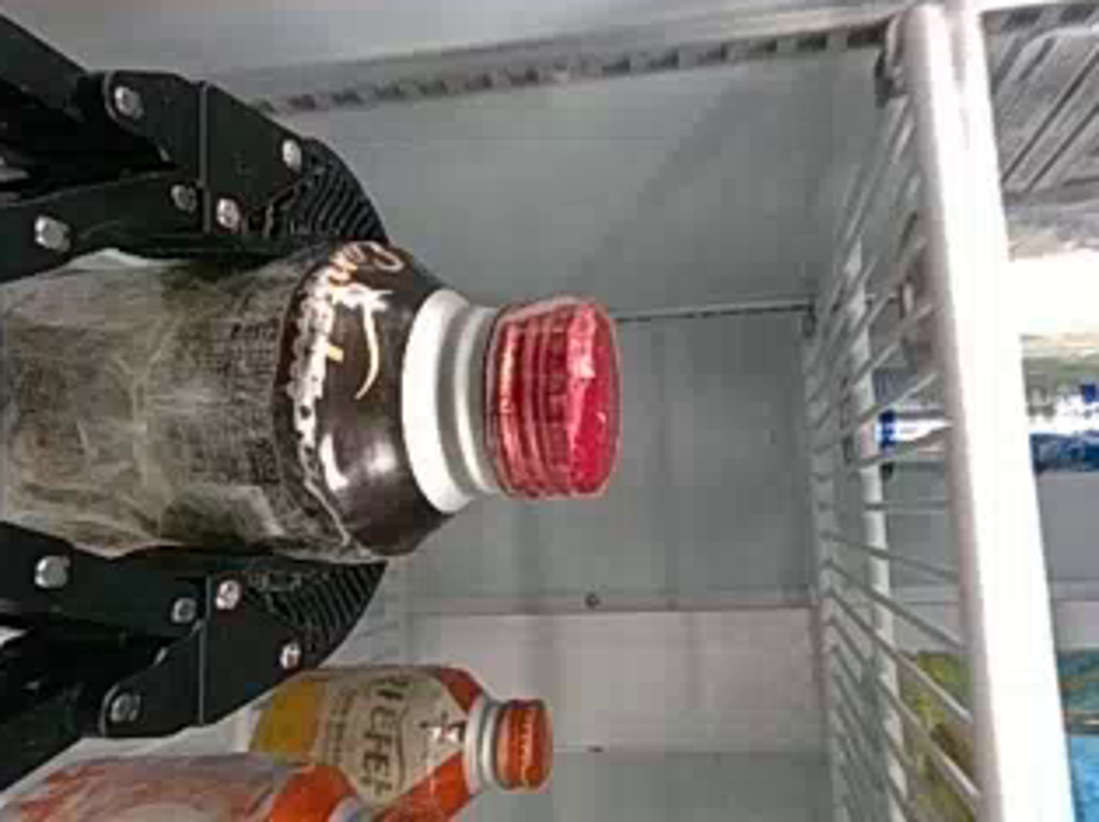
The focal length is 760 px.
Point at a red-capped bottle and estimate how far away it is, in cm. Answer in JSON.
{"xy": [285, 407], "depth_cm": 12.9}
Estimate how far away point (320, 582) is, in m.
0.154
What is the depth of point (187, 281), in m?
0.143
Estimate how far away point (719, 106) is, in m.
0.249
